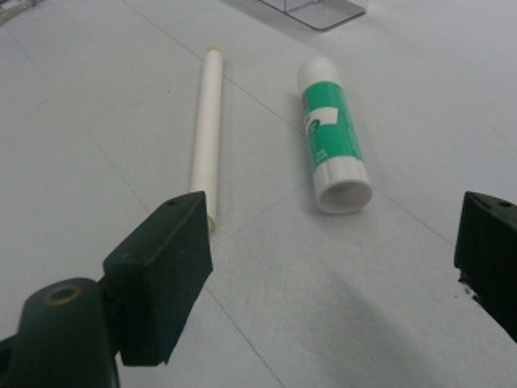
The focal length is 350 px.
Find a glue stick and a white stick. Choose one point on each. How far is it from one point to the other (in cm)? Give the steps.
Glue stick: at (332, 138), depth ≈ 16.4 cm
White stick: at (207, 122), depth ≈ 19.3 cm
Offset in the image plane ≈ 6.7 cm
Depth offset = 19.3 − 16.4 = 2.9 cm
Total distance = √(offset in the image plane² + depth offset²) = √(6.7² + 2.9²) = 7.3 cm
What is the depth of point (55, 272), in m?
0.15
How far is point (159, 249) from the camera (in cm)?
6.8
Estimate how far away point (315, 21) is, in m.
0.28
